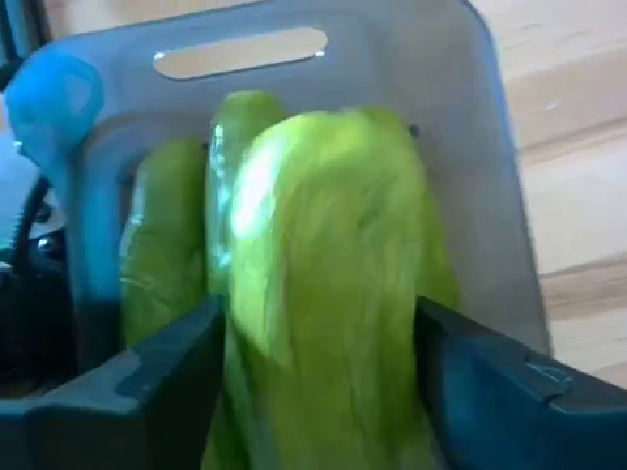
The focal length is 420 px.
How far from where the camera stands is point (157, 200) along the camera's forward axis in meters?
0.116

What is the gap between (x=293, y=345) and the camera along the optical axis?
0.287 feet

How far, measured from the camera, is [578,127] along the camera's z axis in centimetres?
20.0

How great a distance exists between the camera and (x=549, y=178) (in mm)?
199

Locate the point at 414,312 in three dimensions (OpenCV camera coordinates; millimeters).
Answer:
(23, 18, 98)

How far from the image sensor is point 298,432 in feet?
0.287

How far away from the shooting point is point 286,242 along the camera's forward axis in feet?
0.287

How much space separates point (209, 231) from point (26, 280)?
80 millimetres

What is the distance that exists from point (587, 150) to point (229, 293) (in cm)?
18.3

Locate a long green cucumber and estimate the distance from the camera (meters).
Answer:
[325,235], 0.089 meters

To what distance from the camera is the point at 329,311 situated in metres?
0.089

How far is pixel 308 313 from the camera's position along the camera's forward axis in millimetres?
88

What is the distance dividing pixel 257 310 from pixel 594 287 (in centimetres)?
17.3

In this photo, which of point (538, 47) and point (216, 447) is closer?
point (216, 447)

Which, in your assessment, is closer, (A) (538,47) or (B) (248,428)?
(B) (248,428)

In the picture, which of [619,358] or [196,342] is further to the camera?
[619,358]

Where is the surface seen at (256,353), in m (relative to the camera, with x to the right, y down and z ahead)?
(-0.012, 0.025, 0.088)

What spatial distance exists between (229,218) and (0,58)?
0.184 meters
